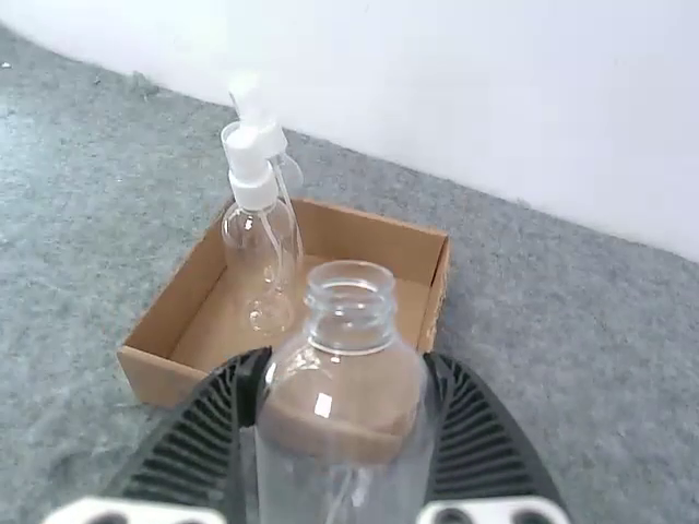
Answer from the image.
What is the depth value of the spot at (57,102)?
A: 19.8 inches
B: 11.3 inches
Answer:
A
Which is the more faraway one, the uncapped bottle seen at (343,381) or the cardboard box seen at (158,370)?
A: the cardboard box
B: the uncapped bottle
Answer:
A
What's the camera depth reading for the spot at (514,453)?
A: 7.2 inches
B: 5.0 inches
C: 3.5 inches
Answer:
C
